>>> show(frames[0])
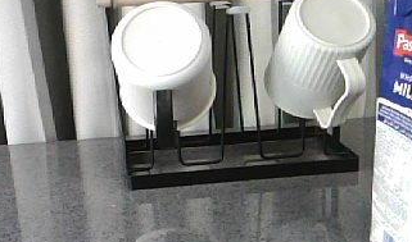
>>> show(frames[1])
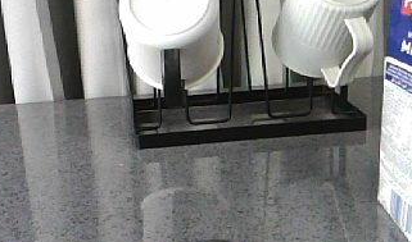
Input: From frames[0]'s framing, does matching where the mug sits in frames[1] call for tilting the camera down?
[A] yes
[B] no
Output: A
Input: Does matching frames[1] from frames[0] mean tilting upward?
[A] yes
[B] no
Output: B
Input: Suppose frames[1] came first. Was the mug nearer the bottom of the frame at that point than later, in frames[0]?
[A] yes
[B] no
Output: B
